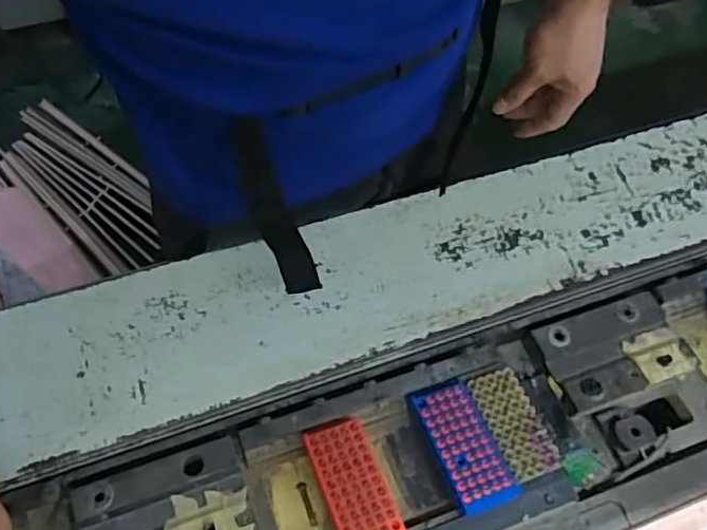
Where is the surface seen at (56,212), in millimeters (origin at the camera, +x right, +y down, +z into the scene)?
(-453, -80, 909)

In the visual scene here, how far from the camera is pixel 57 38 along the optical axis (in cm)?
184.1

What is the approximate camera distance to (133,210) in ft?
3.14

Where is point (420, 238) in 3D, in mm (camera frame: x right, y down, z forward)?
(67, -28, 665)

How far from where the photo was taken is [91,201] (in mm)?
955

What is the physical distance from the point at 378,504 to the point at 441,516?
65mm

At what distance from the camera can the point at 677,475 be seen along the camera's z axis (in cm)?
62.2

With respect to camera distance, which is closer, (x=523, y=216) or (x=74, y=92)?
(x=523, y=216)

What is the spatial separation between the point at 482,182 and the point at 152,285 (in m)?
0.38

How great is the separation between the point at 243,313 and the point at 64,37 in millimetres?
1664

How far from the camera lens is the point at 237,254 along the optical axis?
0.62 m

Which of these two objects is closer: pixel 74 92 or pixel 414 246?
pixel 414 246

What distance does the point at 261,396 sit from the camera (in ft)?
1.81

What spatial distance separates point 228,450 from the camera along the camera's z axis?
1.883 ft

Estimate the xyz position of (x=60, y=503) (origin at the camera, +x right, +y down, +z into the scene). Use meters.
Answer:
(-0.267, 0.217, 0.547)

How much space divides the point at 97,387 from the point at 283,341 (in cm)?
17.2

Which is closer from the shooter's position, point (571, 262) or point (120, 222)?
point (571, 262)

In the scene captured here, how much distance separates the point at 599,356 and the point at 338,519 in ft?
1.05

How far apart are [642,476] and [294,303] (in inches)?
14.12

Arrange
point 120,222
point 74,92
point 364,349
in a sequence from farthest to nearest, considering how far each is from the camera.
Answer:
point 74,92 → point 120,222 → point 364,349

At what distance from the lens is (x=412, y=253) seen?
25.75 inches

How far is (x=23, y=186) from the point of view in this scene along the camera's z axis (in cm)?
92.5

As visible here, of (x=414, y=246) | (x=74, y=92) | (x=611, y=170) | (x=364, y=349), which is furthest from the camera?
(x=74, y=92)
